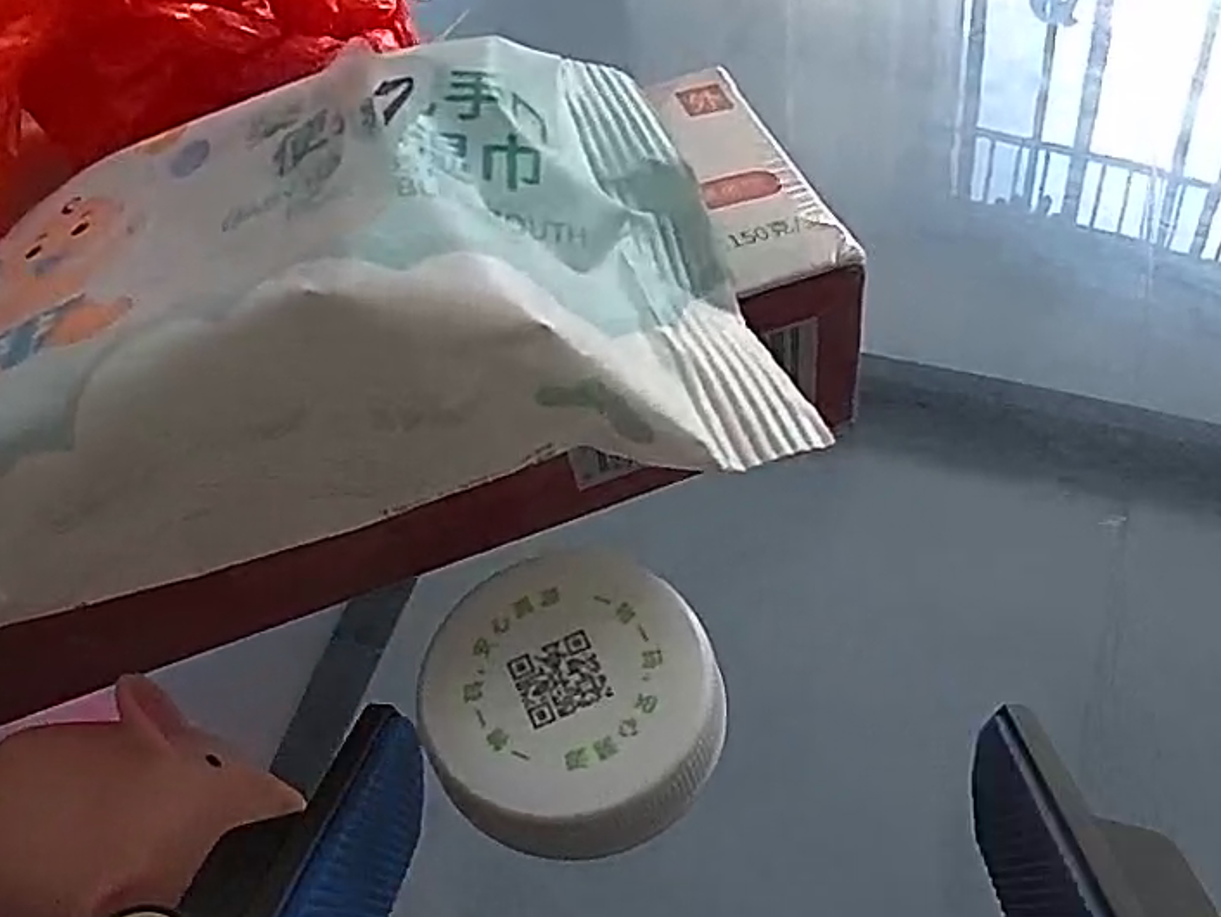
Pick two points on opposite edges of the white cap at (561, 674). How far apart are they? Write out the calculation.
Actual size ≈ 4.0 cm
Endpoints: (525, 560), (619, 855)
Size in the image = √((619 - 525)² + (855 - 560)²) = 310 px
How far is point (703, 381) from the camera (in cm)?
10.2
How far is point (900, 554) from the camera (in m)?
0.152
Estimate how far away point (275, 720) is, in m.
0.143
